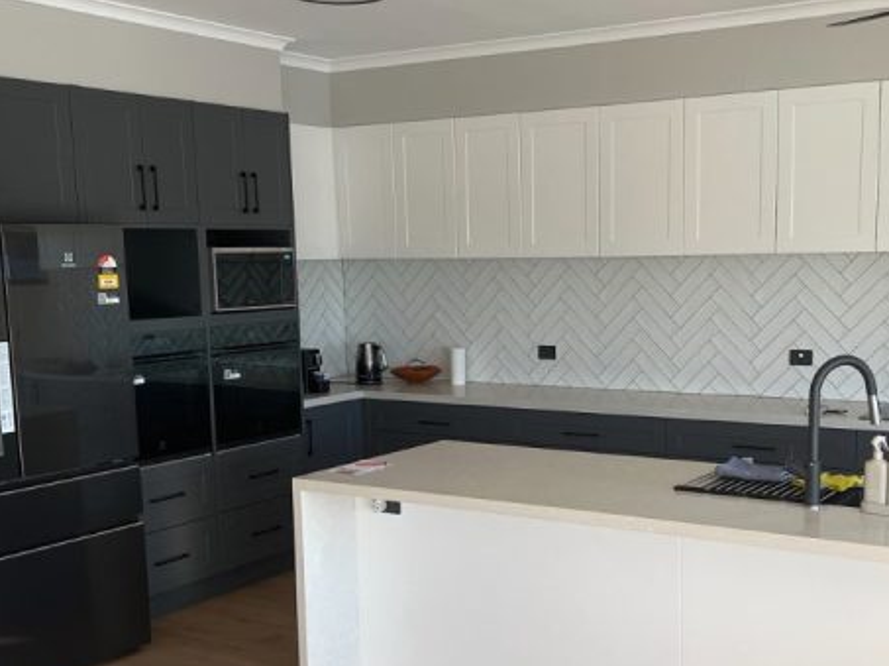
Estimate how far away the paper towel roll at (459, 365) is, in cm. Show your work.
Opposite edges: (457, 346), (458, 387)
True size ≈ 22.6 cm
Apparent size = √((458 - 457)² + (387 - 346)²) = 41 px
Focal length ≈ 1160 px
Depth = focal length · true size / apparent size = 1160 · 22.6 / 41 = 639.4 cm
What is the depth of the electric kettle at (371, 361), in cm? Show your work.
Opposite edges: (371, 341), (371, 385)
True size ≈ 24.6 cm
Apparent size = 385 - 341 = 44 px
Depth = focal length · true size / apparent size = 1160 · 24.6 / 44 = 648.5 cm
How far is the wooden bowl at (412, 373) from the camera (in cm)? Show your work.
Opposite edges: (390, 371), (441, 371)
True size ≈ 28.4 cm
Apparent size = 441 - 390 = 51 px
Depth = focal length · true size / apparent size = 1160 · 28.4 / 51 = 646.0 cm
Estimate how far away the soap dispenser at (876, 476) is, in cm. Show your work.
Opposite edges: (876, 435), (875, 507)
True size ≈ 19.2 cm
Apparent size = √((876 - 875)² + (507 - 435)²) = 72 px
Depth = focal length · true size / apparent size = 1160 · 19.2 / 72 = 309.3 cm
